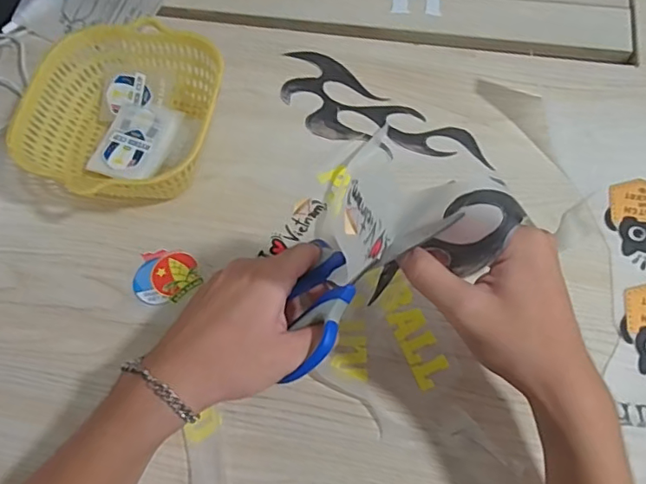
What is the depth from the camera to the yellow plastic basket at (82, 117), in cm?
47.5
